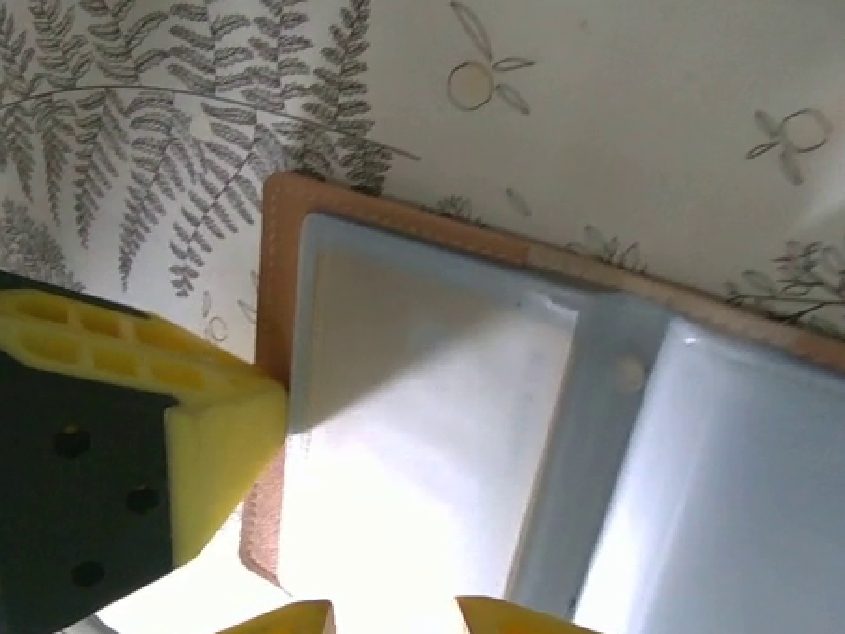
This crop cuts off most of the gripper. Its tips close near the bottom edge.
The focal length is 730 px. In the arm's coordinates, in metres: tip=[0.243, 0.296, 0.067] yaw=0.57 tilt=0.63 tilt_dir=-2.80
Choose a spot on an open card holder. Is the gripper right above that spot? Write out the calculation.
Open card holder: at (428, 398)
Spot straight below the gripper: (537, 495)
Offset right in the image ≈ -0.022 m
Offset up in the image ≈ 0.014 m
Image right, in the arm's axes = (cos(yaw), sin(yaw)) = (cos(0.57), sin(0.57)) = (0.842, 0.540)
Image up, in the arm's axes = (-sin(yaw), cos(yaw)) = (-0.540, 0.842)
Move = offset right × image right + offset up × image up = -0.022 × (0.842, 0.540) + 0.014 × (-0.540, 0.842) = (-0.026, 0.000) m
Target = tip + move = (0.243, 0.296) + (-0.026, 0.000) = (0.217, 0.296) m
Length of the move = √((-0.026)² + 0.000²) = 0.026 m
Lined up (within 0.02 m)? 0.026 ≥ 0.02, so no
